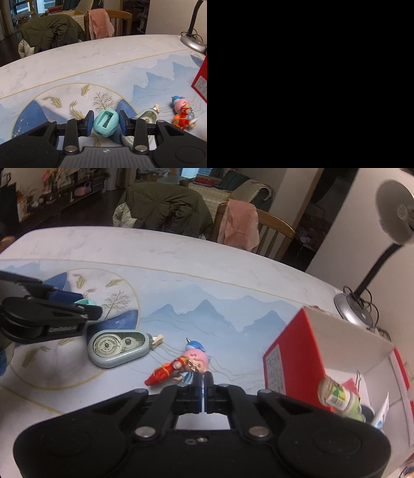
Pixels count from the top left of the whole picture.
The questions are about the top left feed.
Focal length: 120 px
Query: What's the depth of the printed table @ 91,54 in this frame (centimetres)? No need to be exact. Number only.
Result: 36
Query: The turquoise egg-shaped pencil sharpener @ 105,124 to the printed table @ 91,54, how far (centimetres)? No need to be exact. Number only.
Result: 27
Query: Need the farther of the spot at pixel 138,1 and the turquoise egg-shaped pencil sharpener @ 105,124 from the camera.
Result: spot at pixel 138,1
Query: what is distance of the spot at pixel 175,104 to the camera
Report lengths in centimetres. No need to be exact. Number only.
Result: 20
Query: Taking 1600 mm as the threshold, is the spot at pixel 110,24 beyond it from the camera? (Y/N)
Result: N
